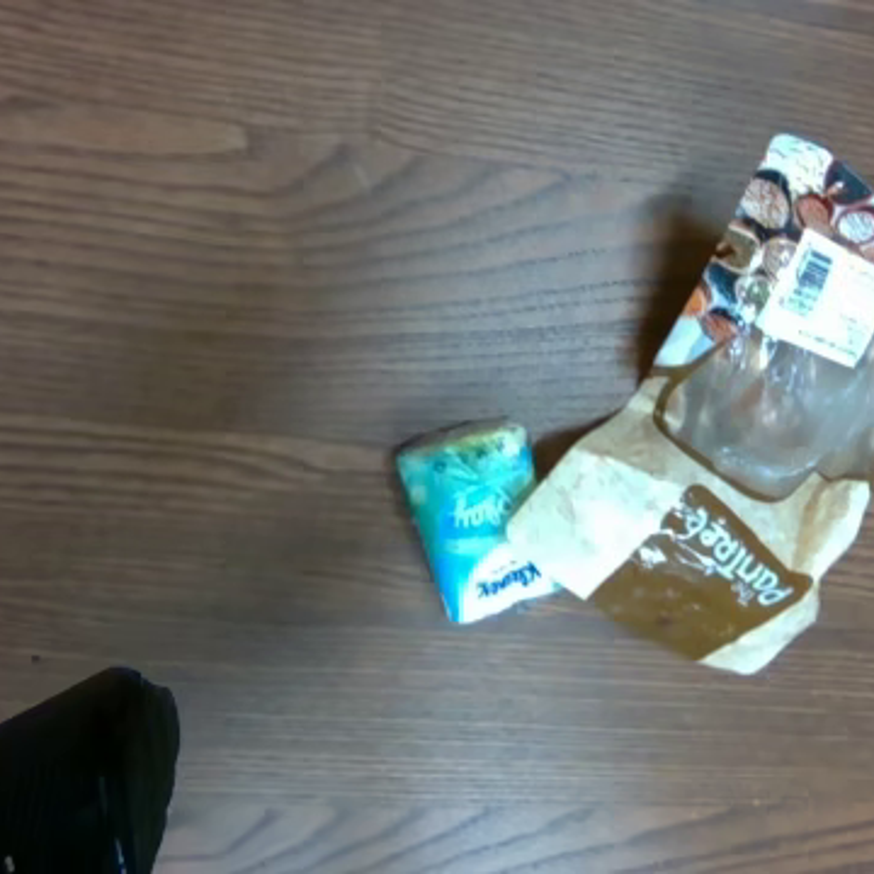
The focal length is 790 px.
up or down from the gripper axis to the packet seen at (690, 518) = down
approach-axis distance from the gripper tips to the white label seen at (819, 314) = 8 in
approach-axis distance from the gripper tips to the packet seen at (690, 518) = 7 in
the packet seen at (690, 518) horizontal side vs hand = right
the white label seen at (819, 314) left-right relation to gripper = right
